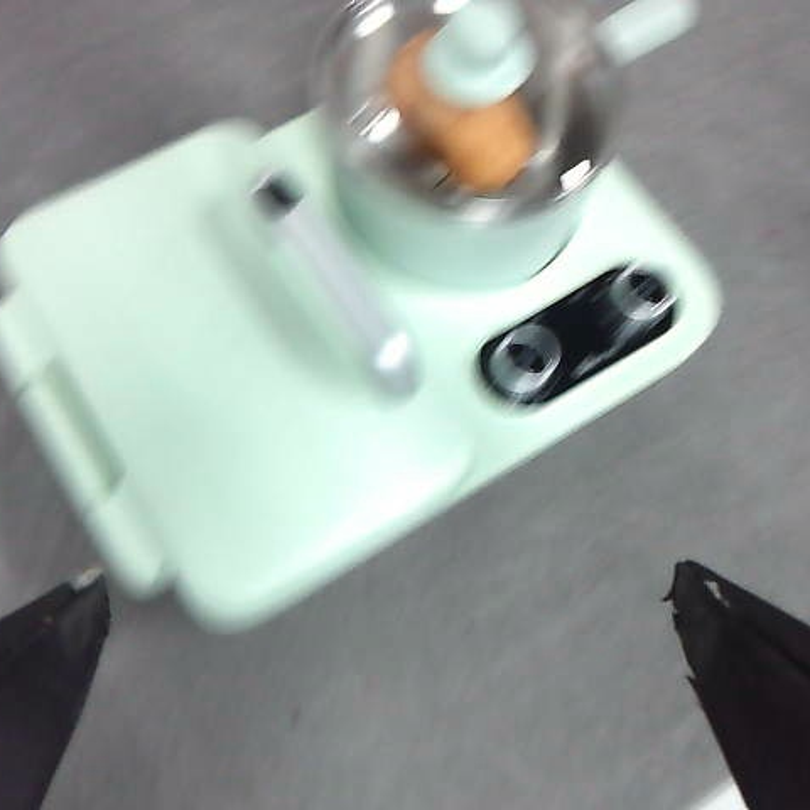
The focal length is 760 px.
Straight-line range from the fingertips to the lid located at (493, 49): 0.302 m.
